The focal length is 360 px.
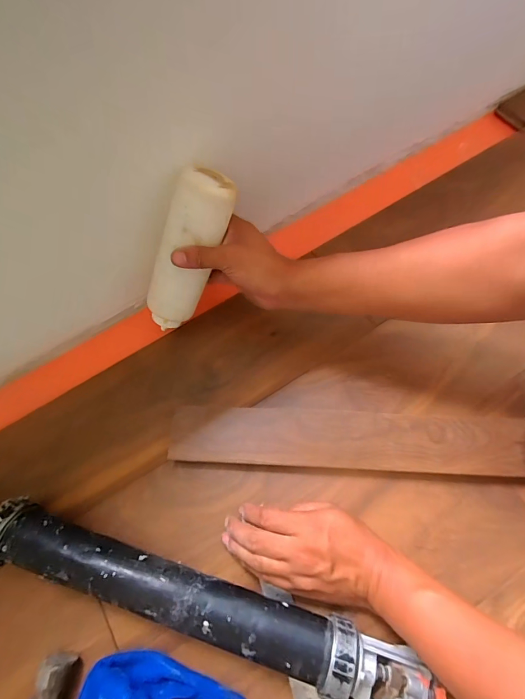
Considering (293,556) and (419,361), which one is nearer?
(293,556)

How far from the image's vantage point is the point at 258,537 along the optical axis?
0.354 m

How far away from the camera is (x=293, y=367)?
47.7 centimetres

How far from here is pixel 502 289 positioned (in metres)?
0.316

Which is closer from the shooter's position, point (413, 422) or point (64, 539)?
point (64, 539)

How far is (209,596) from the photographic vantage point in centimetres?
33.9

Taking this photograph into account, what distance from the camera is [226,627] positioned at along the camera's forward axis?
325 mm

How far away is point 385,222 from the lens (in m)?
0.557

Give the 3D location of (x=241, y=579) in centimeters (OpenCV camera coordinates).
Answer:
(-2.2, 24.6, 38.3)

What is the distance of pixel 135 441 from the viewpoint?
44.5 cm

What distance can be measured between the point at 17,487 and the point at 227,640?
0.962 ft

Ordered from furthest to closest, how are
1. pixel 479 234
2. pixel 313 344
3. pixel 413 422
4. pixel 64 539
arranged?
pixel 313 344 > pixel 413 422 > pixel 64 539 > pixel 479 234

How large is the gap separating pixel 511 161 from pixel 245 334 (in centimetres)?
51.6

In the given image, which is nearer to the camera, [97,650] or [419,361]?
[97,650]

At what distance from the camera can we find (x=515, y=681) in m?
0.236

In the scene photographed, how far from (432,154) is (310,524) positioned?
0.616 metres

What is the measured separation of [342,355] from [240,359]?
0.137m

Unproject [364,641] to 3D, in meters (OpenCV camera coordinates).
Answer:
(0.096, 0.276, 0.337)

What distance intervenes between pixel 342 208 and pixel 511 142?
0.981 feet

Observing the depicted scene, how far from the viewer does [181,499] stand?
1.378ft

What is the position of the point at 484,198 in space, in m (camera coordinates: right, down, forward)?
(0.342, -0.233, 0.551)

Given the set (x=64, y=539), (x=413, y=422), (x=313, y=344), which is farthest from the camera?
(x=313, y=344)

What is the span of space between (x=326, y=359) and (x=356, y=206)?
0.274 m
